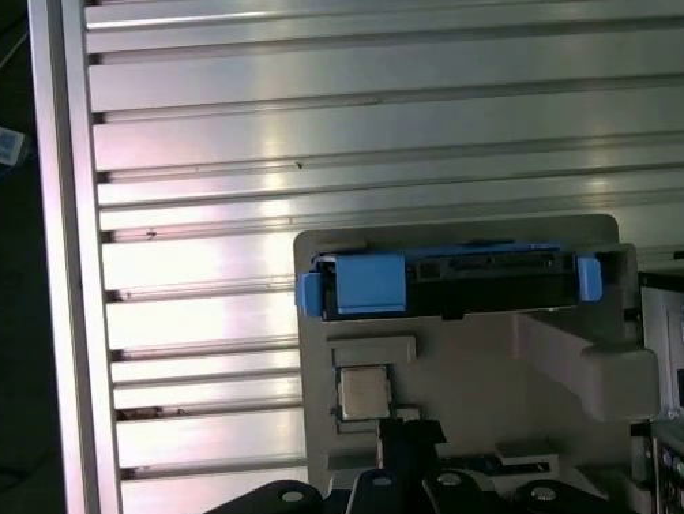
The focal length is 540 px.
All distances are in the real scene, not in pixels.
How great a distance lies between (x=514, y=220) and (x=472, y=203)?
0.098 feet

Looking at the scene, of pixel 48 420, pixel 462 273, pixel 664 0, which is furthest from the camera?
pixel 48 420

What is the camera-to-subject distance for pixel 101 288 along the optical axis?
0.372 metres

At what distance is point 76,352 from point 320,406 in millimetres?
169

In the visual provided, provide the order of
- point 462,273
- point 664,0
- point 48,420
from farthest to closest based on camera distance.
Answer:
1. point 48,420
2. point 664,0
3. point 462,273

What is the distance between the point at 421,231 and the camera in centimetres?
35.8

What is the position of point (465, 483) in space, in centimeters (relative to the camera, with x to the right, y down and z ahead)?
(2.7, 4.9, 11.7)

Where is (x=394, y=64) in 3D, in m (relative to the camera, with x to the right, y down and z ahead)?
(0.036, -0.130, 0.360)

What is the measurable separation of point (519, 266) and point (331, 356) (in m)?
0.171

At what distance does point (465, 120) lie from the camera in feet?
1.179

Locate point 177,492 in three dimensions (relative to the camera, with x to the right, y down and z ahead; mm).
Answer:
(-110, 159, 374)

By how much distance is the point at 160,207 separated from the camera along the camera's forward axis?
0.369 metres

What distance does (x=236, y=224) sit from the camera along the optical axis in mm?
369

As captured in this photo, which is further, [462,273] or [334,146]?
[334,146]

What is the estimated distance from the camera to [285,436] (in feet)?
1.216

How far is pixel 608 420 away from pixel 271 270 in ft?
0.735

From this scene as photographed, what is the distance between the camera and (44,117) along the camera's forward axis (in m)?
0.366

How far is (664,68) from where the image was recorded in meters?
0.353

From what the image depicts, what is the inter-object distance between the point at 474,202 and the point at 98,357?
0.274 metres

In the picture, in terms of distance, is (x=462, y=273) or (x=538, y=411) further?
(x=538, y=411)

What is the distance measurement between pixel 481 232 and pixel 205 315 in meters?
0.193

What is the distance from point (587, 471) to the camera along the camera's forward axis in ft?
1.165

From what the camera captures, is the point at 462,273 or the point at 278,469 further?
the point at 278,469
